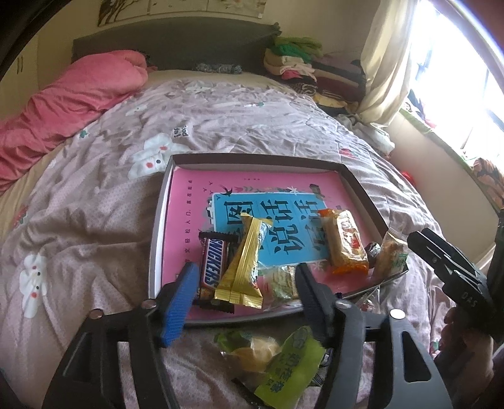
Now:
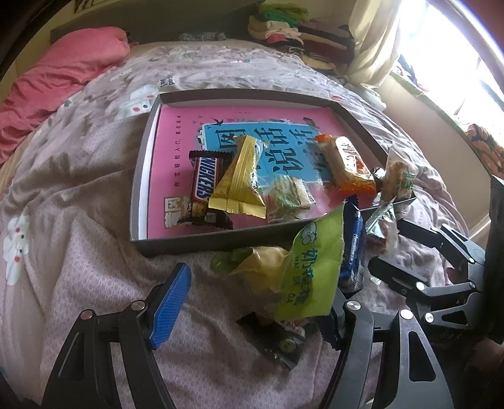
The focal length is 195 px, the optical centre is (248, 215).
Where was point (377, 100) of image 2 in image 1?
[386, 140]
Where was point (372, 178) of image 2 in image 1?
[366, 258]
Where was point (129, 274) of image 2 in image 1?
hidden
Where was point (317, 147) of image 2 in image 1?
[319, 222]
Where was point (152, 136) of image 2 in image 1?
[164, 204]
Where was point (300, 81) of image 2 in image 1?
[311, 130]
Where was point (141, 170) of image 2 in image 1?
[155, 247]
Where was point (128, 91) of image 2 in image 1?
[142, 137]
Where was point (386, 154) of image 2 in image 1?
[385, 224]
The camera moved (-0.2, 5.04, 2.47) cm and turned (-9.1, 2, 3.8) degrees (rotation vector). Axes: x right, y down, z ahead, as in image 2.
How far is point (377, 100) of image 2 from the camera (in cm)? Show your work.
Match in image 1: (386, 140)
Lens distortion: too large to triangulate
Estimated depth ≈ 100.6 cm
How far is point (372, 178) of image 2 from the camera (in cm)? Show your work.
Match in image 1: (366, 258)
Lens distortion: too large to triangulate
Estimated depth ≈ 18.0 cm
